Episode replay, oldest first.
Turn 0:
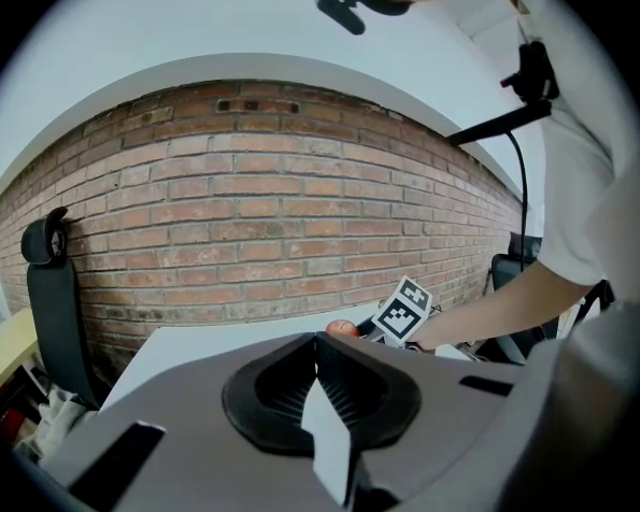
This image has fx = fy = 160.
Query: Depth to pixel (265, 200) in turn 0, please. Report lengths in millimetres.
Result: About 399 millimeters
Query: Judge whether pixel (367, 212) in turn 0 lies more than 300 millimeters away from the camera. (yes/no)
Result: Yes
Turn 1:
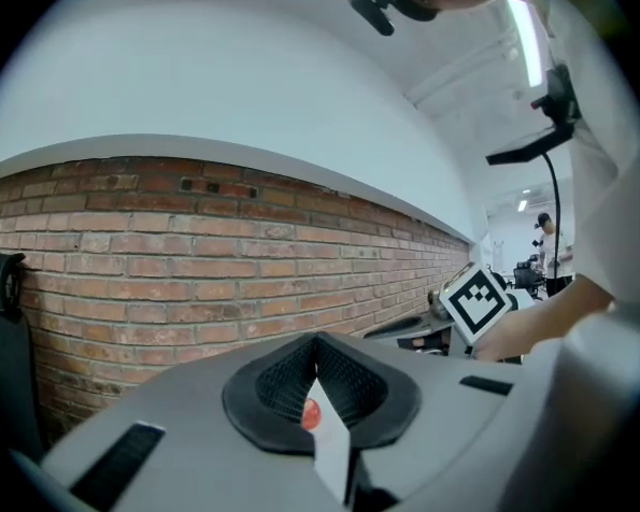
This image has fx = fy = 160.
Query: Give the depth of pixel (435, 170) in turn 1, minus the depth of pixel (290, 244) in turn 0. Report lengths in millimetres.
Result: 652 millimeters
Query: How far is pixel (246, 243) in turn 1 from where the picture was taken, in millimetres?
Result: About 437 millimeters
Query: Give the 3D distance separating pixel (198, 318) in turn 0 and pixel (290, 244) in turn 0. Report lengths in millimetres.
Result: About 356 millimeters
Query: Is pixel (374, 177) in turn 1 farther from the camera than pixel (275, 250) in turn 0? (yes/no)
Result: Yes
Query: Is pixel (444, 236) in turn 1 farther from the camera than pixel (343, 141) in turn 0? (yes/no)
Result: Yes
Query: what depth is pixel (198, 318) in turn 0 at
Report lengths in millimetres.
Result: About 395 millimeters
